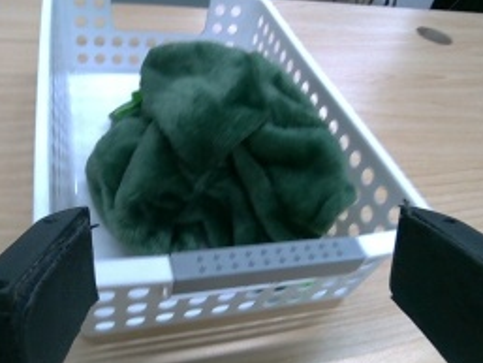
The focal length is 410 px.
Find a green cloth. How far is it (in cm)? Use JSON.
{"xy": [217, 170], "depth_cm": 21.2}
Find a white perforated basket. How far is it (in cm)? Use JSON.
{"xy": [194, 286], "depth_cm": 15.2}
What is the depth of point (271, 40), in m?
0.317
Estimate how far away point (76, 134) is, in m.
0.295
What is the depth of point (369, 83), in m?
0.422
